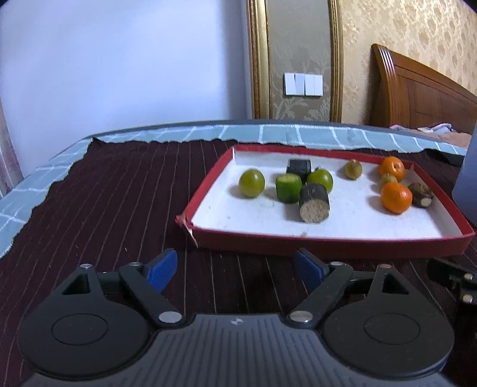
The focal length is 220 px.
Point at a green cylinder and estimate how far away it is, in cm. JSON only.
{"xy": [287, 188], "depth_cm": 25.8}
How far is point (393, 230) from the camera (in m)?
0.207
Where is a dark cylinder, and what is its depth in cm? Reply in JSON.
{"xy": [314, 202], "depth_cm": 21.6}
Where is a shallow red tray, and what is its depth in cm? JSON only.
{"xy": [328, 242], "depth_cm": 16.8}
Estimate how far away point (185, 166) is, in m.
0.370
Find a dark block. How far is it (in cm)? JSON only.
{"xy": [298, 167], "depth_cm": 28.1}
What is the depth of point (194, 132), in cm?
54.9
